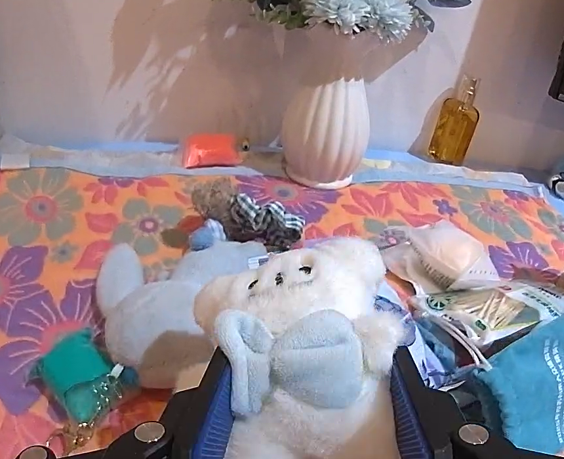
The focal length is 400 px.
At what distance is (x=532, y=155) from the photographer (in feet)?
1.984

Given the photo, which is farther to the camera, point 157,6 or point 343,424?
point 157,6

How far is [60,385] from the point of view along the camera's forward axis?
0.598 feet

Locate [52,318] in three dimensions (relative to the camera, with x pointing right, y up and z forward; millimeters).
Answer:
(-162, -60, 245)

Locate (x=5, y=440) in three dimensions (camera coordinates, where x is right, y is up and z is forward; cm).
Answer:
(-16.2, -11.6, 16.7)

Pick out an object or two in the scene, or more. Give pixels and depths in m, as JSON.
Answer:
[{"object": "pale blue bow", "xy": [298, 339], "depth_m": 0.104}]

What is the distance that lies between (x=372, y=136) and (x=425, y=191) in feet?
0.452

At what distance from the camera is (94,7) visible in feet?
1.234

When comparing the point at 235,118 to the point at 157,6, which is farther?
the point at 235,118

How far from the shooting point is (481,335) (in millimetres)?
230

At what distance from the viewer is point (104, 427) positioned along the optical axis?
192mm

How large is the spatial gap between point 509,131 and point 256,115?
1.331 feet

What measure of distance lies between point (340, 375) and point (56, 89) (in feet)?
1.593

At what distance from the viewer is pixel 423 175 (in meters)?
0.488

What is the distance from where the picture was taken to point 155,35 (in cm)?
41.4

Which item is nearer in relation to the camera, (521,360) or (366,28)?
(521,360)

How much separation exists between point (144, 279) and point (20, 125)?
32.6 cm

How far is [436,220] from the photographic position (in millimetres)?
410
